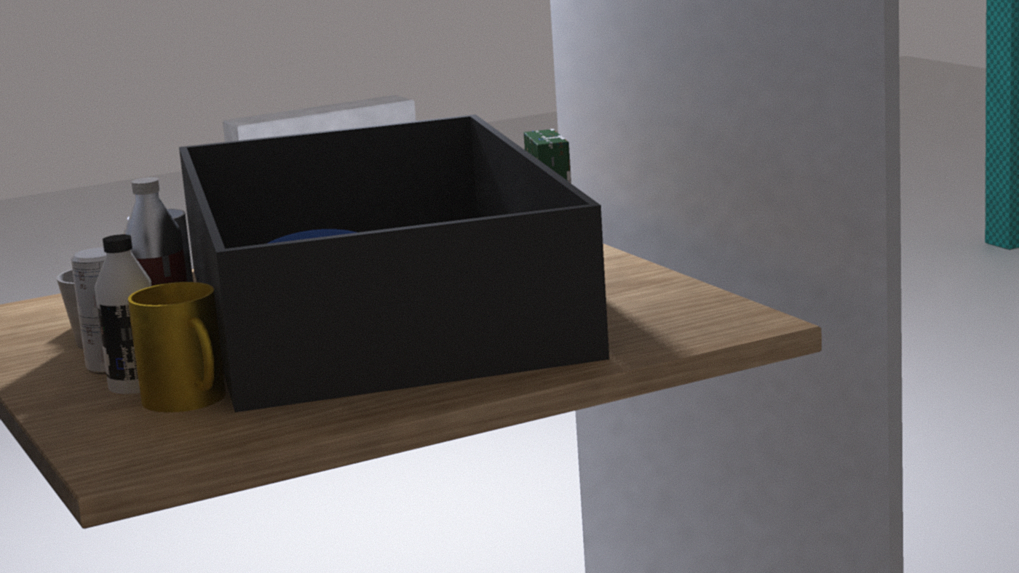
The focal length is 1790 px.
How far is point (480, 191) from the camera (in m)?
2.414
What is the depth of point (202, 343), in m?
1.799
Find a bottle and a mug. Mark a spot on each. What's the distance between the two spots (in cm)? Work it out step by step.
Bottle: at (116, 311), depth ≈ 188.5 cm
Mug: at (177, 347), depth ≈ 182.2 cm
Offset in the image plane ≈ 8.4 cm
Depth offset = 188.5 − 182.2 = 6.3 cm
Total distance = √(offset in the image plane² + depth offset²) = √(8.4² + 6.3²) = 10.5 cm
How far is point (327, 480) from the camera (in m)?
3.560
